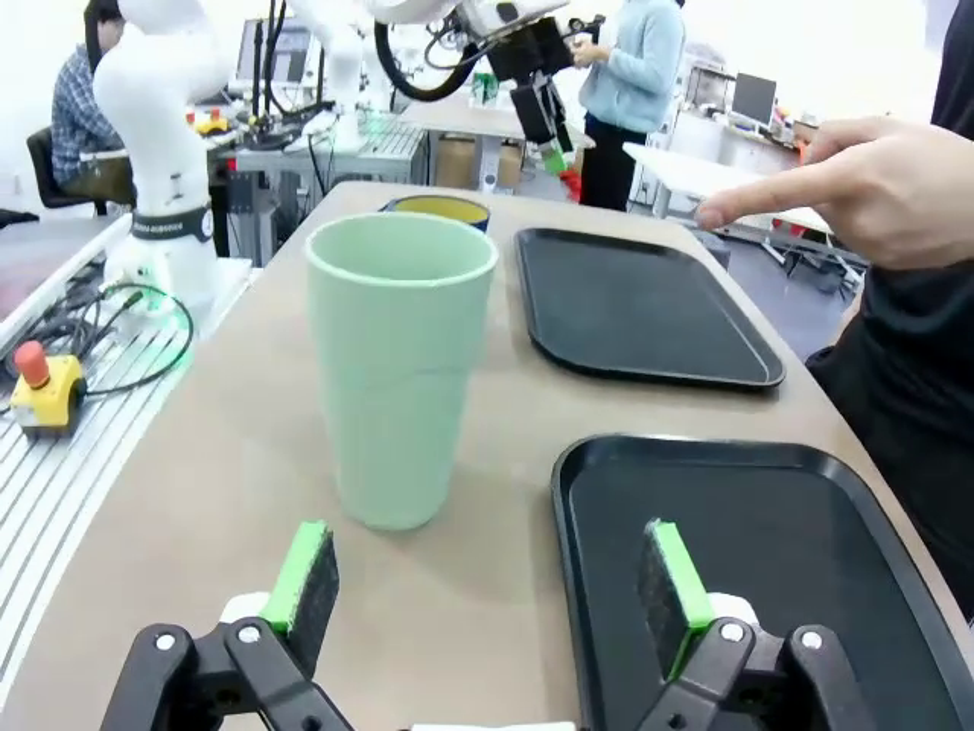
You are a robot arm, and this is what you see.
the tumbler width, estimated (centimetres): 7.1
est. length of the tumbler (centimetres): 17.1
